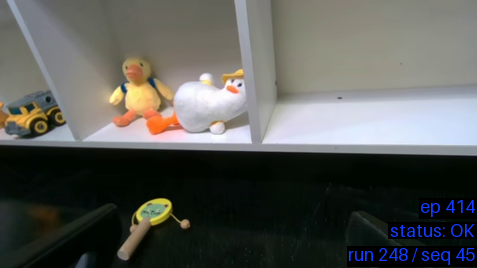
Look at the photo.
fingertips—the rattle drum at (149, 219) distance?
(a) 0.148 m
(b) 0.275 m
(b)
